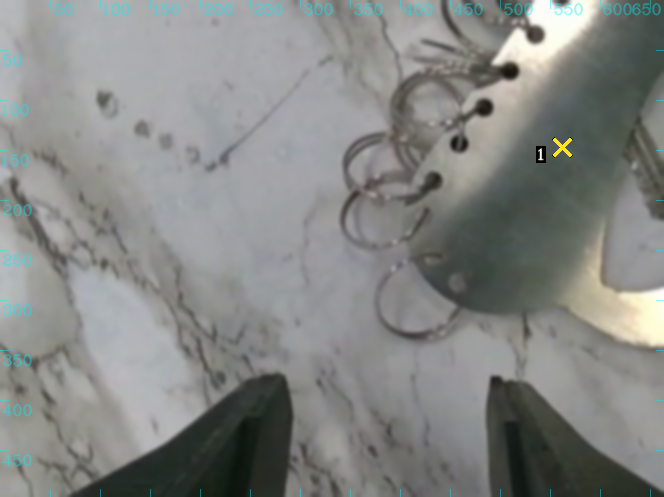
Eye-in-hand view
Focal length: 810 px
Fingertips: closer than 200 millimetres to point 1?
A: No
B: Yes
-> B
